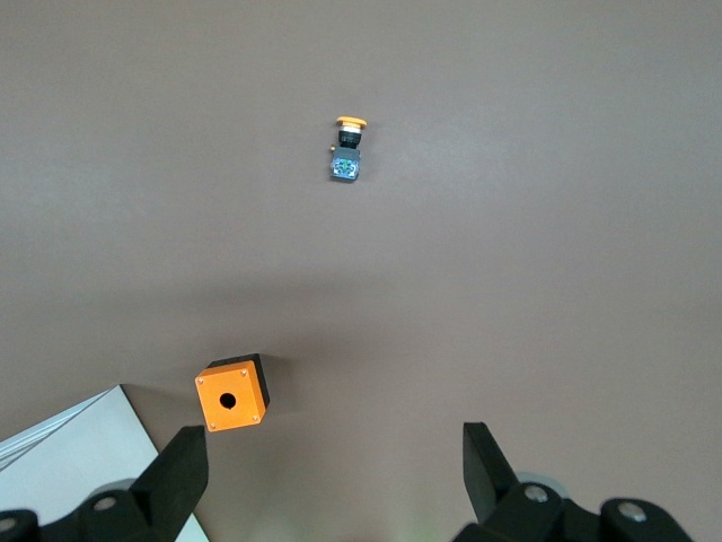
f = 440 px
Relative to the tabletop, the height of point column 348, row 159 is 0.028m.
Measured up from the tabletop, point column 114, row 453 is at 0.083m.
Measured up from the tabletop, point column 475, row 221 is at 0.000m.
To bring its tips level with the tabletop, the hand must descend 0.450m.
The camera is 0.603m above the tabletop.
